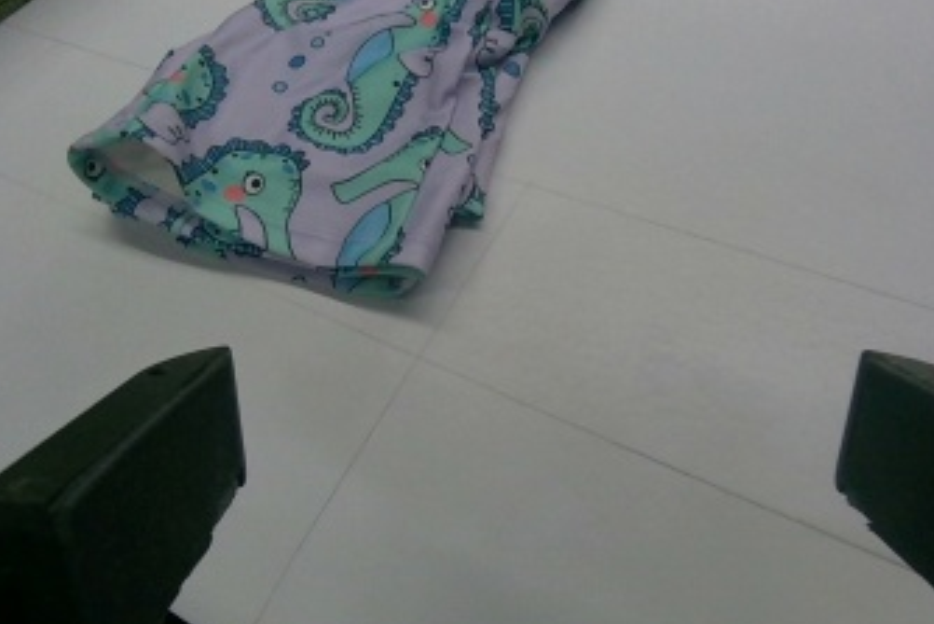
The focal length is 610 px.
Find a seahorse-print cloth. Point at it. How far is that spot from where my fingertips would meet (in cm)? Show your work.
Where the fingertips would meet: pixel (527, 364), depth ~ 11.2 cm
Seahorse-print cloth: pixel (317, 116), depth ~ 26.8 cm
Forward = object depth - fingertip depth = 26.8 - 11.2 = 15.6 cm
Right of the fingertips ~ -8.1 cm
Down from the fingertips ~ -10.1 cm
Straight-line distance = sqrt(forward**2 + right**2 + down**2) = sqrt(15.6**2 + (-8.1)**2 + (-10.1)**2) = 20.3 cm
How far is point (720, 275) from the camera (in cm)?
22.7
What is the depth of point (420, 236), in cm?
22.0
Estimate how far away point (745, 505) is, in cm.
18.4
